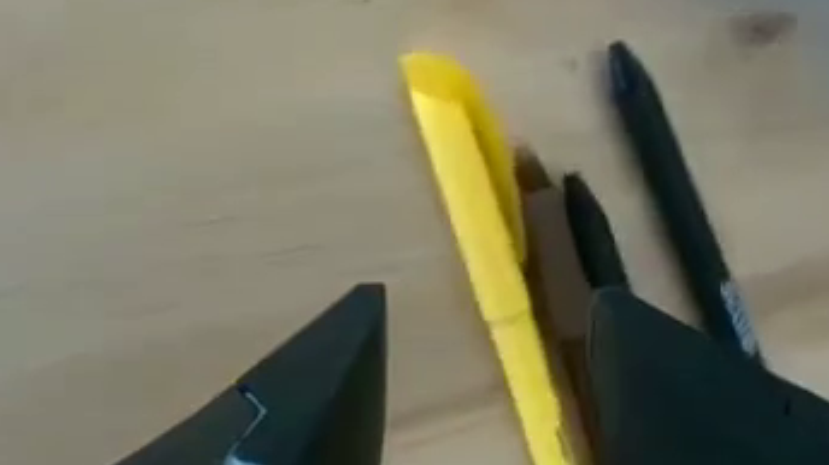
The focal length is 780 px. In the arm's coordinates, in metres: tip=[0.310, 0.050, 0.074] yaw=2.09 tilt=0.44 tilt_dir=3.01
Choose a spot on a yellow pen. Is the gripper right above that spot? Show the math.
Yellow pen: at (490, 263)
Spot straight below the gripper: (374, 265)
Offset right in the picture ≈ 0.025 m
Offset up in the picture ≈ 0.001 m
Picture right, in the arm's axes = (cos(yaw), sin(yaw)) = (cos(2.09), sin(2.09)) = (-0.496, 0.868)
Picture up, in the arm's axes = (-sin(yaw), cos(yaw)) = (-0.868, -0.496)
Move = offset right × picture right + offset up × picture up = 0.025 × (-0.496, 0.868) + 0.001 × (-0.868, -0.496) = (-0.013, 0.021) m
New position = tip + move = (0.310, 0.050) + (-0.013, 0.021) = (0.297, 0.071) m
Distance to move = √((-0.013)² + 0.021²) = 0.025 m
Lined up (within 0.02 m)? 0.025 ≥ 0.02, so no
